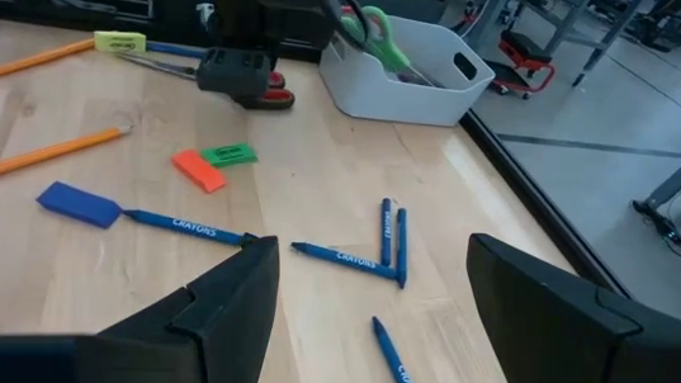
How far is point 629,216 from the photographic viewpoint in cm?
229.8

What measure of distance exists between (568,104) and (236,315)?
3790 mm

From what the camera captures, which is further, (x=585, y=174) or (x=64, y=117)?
(x=585, y=174)

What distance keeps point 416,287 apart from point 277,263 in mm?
251

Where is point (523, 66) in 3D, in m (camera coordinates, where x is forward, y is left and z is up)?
(3.001, -1.343, 0.919)

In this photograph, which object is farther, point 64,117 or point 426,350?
point 64,117

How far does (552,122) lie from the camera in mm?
2936

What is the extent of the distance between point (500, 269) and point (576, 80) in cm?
427.3

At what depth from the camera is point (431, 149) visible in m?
0.490

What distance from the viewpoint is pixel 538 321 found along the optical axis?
76mm

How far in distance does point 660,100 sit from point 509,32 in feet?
7.154

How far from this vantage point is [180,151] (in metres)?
0.356

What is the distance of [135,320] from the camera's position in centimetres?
6.2

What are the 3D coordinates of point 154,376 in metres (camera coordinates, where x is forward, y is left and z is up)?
(0.047, 0.021, -0.021)

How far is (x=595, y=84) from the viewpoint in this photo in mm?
3905

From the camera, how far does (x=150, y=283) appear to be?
263 mm

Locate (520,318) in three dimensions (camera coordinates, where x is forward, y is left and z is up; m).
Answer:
(0.082, -0.036, -0.025)

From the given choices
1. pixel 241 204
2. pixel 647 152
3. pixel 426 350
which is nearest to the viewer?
pixel 426 350

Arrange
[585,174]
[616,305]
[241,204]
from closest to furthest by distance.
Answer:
[616,305] → [241,204] → [585,174]

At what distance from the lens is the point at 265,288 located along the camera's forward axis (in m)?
0.089

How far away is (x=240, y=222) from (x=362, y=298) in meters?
0.110

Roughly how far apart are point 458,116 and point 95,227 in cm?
42.4

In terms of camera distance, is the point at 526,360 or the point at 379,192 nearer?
the point at 526,360
